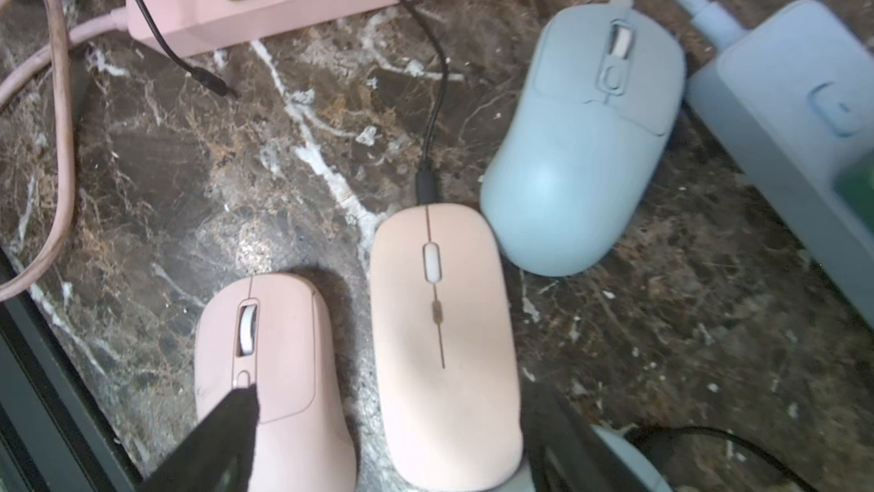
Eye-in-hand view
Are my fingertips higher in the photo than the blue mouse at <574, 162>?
no
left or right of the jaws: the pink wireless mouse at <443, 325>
right
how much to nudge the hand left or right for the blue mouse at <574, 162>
right: 0.068 metres
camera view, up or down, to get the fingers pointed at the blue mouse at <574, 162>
up
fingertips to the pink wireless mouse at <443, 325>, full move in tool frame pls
right: 0.020 metres, down: 0.024 metres, forward: 0.050 metres
